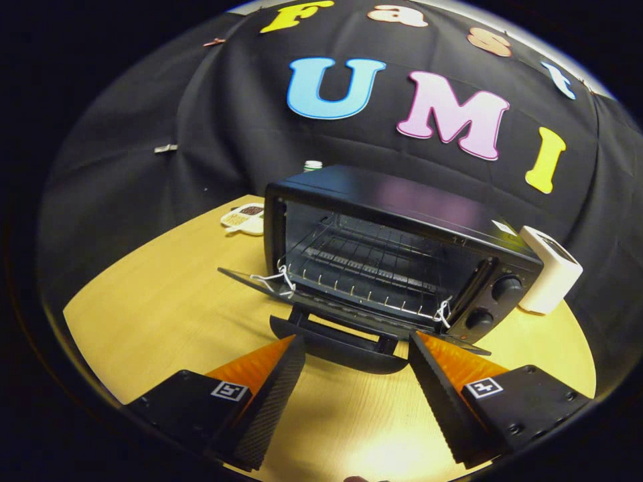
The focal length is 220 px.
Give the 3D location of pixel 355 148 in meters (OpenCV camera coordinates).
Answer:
(0.106, -0.363, 0.686)

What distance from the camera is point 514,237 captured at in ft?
0.649

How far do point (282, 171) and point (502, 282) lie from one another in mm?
792

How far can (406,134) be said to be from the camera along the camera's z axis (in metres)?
0.613

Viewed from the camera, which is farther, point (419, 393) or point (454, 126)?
point (454, 126)

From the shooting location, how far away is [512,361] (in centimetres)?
18.9

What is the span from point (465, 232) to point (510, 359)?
26.5cm

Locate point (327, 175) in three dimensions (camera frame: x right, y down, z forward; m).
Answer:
(0.007, -0.107, 0.303)

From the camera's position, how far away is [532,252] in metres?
0.167

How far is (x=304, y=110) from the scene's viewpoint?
2.156 feet

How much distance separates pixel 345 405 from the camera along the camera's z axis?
16.9 cm

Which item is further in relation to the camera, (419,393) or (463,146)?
(463,146)

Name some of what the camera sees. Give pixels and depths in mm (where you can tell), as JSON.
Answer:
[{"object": "small bottle cap", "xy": [313, 165]}, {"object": "bare wire rack", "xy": [367, 268]}, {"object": "door handle", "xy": [336, 345]}, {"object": "white box-shaped appliance", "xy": [550, 268]}, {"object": "wooden table", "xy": [153, 314]}, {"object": "black toaster oven", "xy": [393, 201], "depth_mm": 233}]

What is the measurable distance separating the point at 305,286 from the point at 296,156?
633mm

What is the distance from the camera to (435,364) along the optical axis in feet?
0.282

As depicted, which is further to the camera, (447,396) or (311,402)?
(311,402)

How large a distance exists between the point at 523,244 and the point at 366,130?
0.640m

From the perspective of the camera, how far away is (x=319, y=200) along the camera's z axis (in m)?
0.224
